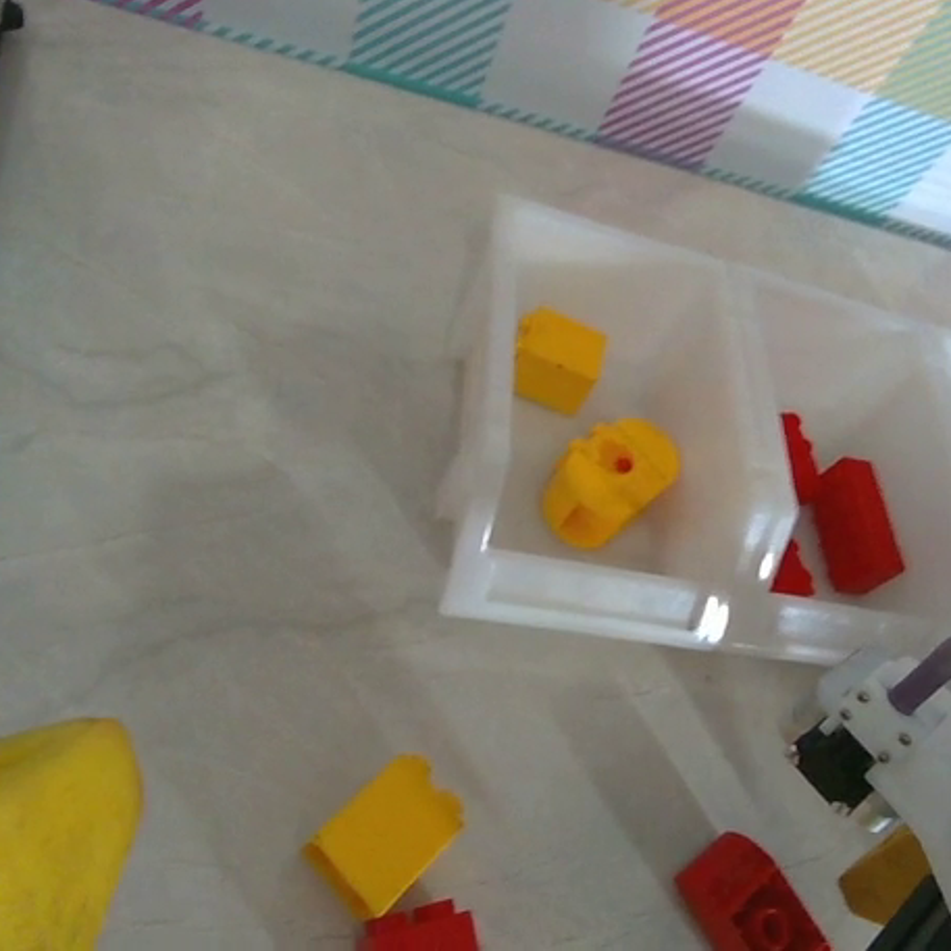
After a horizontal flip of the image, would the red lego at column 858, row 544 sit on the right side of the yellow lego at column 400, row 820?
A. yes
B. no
B
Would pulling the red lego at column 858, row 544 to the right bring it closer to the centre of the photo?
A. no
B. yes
A
